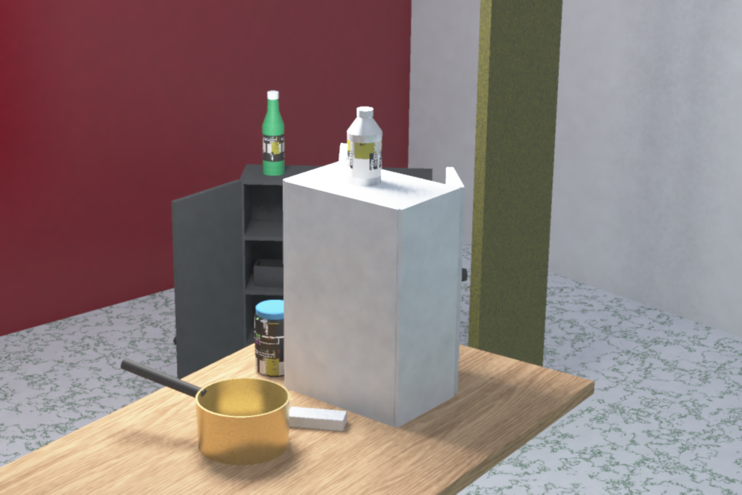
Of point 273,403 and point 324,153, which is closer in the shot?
point 273,403

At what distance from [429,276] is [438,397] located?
0.264 m

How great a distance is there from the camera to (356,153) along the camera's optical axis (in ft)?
9.101

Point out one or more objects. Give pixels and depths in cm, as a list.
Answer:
- pot (233, 401): 277.9 cm
- bottle (364, 150): 276.8 cm

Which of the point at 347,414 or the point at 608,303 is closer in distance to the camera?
the point at 347,414

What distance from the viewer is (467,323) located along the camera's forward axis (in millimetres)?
5337

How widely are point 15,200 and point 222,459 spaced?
8.730 ft

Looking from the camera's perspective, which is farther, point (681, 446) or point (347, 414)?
point (681, 446)

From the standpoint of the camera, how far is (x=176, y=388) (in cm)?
273.3

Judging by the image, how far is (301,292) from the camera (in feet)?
9.395

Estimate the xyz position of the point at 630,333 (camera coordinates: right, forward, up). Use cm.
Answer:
(91.7, 526.6, -30.5)

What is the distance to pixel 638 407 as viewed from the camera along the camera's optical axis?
15.366 feet

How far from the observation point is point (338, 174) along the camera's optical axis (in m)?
2.865

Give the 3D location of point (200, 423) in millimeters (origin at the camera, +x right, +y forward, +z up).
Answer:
(-305, 2663, -315)

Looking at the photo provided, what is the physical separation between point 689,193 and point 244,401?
9.468 ft

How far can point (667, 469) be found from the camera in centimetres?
429.0

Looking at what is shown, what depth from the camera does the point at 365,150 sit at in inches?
109.00

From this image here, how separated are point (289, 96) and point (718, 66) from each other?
1664 mm
